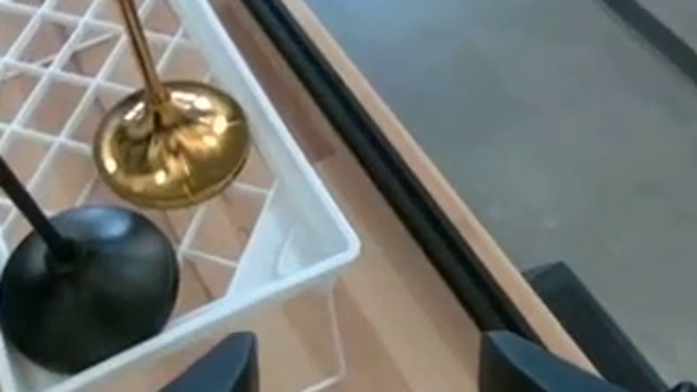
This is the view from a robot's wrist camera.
Input: Measured from the camera, is the surface at (x=491, y=248) farther than the surface at (x=472, y=56)? Format: JSON
Output: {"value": false}
Input: Which one is closer to the lens, the surface at (x=621, y=26) or the surface at (x=374, y=220), in this image? Format: JSON
Output: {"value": "surface at (x=374, y=220)"}
Input: Quick one: depth of the surface at (x=482, y=3) in feet? Format: JSON
Output: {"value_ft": 5.9}
Input: Find the depth of the surface at (x=312, y=90). Use feet. Format: JSON
Output: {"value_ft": 1.7}
Input: depth of the surface at (x=685, y=378)
Use feet. Format: JSON
Output: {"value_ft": 4.1}
Input: Straight-line distance, the surface at (x=472, y=56) to the surface at (x=685, y=378) in feet? Format: JSON
Output: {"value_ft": 2.8}
Input: Estimate the true distance between the surface at (x=312, y=90) and the surface at (x=491, y=248). Use feet. Format: JSON
Output: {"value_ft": 0.6}
